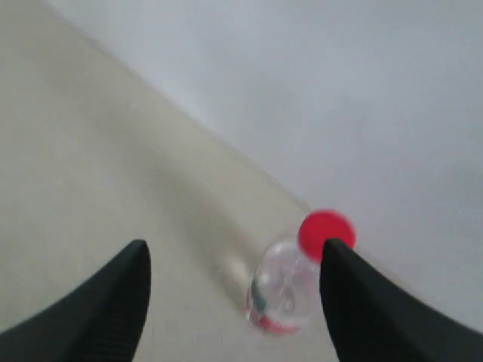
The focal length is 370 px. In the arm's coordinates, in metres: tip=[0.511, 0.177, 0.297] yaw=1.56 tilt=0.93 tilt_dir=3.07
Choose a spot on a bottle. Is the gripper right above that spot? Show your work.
Bottle: pixel (282, 296)
Spot straight below the gripper: (210, 360)
Gap right in the picture ≈ 0.050 m
Gap up in the picture ≈ 0.032 m
Picture right, in the arm's axes = (cos(yaw), sin(yaw)) = (cos(1.56), sin(1.56)) = (0.011, 1.000)
Picture up, in the arm's axes = (-sin(yaw), cos(yaw)) = (-1.000, 0.011)
Move = gap right * picture right + gap up * picture up = 0.050 * (0.011, 1.000) + 0.032 * (-1.000, 0.011) = (-0.031, 0.050) m
New position = tip + move = (0.511, 0.177) + (-0.031, 0.050) = (0.480, 0.227) m
Distance to move = sqrt((-0.031)^2 + 0.050^2) = 0.059 m
Lined up (within 0.02 m)? 0.059 >= 0.02, so no
